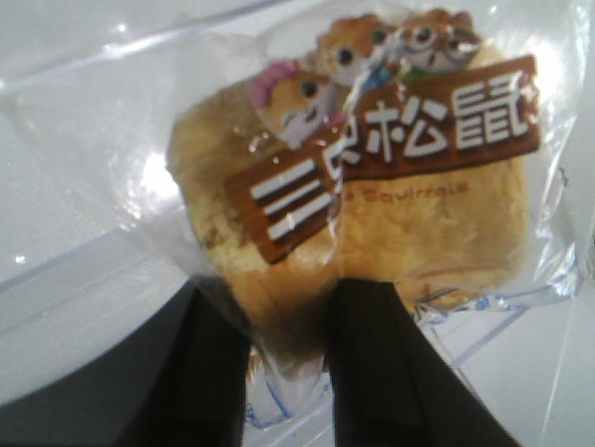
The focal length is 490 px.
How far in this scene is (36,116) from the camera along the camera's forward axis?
0.26 m

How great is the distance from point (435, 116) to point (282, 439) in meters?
0.19

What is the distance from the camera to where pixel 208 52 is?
299 mm

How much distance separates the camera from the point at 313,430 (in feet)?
0.81

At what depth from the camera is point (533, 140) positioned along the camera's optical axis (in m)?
0.11

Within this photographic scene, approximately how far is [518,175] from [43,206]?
8.77 inches

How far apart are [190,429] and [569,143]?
0.36 metres

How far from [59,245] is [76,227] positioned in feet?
0.04

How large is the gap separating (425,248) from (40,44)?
0.26 m

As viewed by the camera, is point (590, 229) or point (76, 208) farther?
point (590, 229)

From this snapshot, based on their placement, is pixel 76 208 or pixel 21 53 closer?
pixel 76 208

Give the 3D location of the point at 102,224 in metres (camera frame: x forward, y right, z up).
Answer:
(0.250, -0.100, -0.001)

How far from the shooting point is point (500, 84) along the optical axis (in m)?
0.10

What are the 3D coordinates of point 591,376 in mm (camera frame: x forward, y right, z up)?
(295, 173, -90)

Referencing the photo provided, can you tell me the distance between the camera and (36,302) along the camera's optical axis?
23.0cm

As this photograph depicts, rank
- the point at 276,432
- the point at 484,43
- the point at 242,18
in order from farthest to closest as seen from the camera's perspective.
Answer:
the point at 242,18 > the point at 276,432 > the point at 484,43

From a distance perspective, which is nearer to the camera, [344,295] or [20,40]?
[344,295]

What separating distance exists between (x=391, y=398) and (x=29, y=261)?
0.699ft

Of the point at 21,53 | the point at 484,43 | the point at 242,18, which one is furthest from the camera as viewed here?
the point at 242,18

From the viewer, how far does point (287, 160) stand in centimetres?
9.3

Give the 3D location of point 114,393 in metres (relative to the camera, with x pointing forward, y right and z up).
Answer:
(0.070, -0.026, -0.024)

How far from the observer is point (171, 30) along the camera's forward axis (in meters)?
0.30

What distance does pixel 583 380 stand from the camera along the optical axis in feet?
0.96
